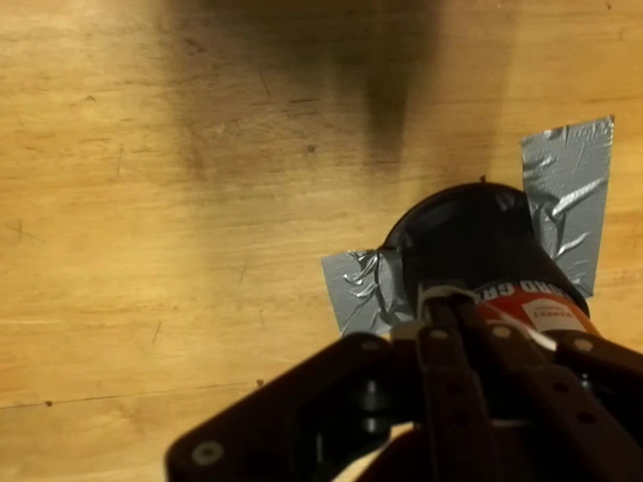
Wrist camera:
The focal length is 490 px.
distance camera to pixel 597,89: 235 mm
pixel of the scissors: not in frame
